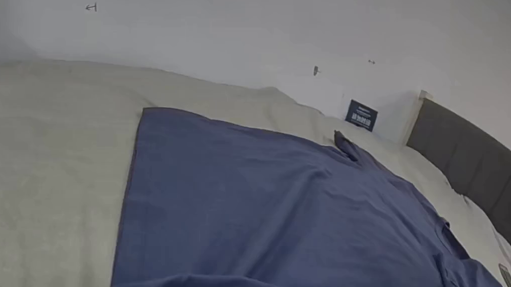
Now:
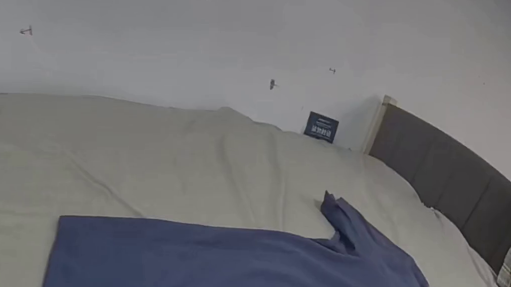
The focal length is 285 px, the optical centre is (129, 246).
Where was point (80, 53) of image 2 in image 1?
[141, 30]
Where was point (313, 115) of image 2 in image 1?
[353, 104]
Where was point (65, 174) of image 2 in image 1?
[139, 105]
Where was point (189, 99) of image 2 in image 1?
[239, 79]
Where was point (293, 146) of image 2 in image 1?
[333, 123]
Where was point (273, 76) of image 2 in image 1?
[315, 63]
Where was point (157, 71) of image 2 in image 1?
[210, 50]
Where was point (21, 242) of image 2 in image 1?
[109, 134]
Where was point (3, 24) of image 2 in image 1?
[70, 0]
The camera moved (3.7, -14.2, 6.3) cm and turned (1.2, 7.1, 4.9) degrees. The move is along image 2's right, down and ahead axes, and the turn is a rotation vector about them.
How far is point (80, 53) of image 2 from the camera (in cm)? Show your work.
In image 1: (141, 30)
Lens distortion: too large to triangulate
Depth ≈ 90.3 cm
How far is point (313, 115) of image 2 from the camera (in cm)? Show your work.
In image 1: (353, 104)
Lens distortion: too large to triangulate
Depth ≈ 100.7 cm
